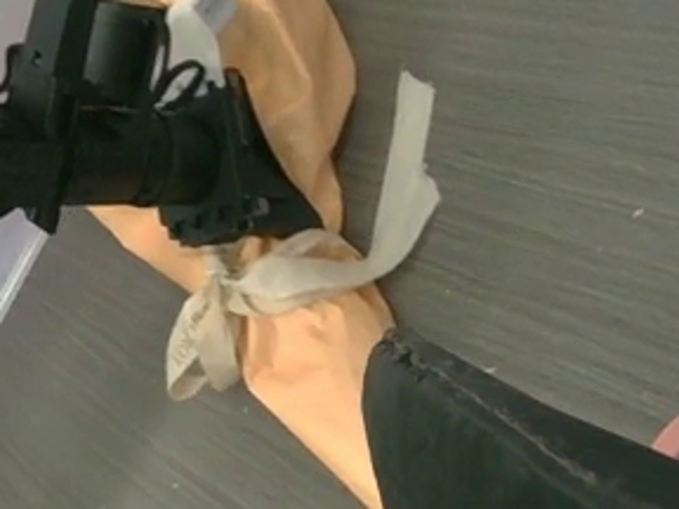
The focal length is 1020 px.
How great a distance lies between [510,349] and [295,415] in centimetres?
12.8

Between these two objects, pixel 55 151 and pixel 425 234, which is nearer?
pixel 55 151

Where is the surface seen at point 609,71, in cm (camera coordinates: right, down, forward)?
(15.2, -10.8, 64.8)

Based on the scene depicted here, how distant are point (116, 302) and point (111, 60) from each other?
31.9 cm

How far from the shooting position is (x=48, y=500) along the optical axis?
762 mm

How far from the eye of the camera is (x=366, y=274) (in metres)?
0.660

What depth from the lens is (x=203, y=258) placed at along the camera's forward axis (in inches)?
26.92

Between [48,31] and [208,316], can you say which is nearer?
[48,31]

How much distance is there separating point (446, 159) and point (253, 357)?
0.177m

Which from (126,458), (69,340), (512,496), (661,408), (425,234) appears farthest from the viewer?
(69,340)

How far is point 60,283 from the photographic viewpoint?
2.782ft

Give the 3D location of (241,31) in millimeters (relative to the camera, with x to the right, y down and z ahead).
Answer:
(-64, -145, 666)

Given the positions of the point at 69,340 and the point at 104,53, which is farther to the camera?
the point at 69,340

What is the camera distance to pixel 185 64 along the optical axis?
0.617 m

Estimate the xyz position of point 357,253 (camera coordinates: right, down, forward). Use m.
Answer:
(0.008, -0.001, 0.686)

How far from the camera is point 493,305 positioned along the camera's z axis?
0.629 metres

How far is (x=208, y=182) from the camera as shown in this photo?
60.2 cm

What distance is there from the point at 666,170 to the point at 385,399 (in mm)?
496

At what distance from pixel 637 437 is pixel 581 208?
0.439ft

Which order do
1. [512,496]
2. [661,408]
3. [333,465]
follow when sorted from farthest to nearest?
[333,465]
[661,408]
[512,496]

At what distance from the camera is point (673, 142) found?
0.611 metres

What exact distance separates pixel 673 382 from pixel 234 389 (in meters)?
0.274

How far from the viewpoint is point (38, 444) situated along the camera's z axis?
0.788 meters
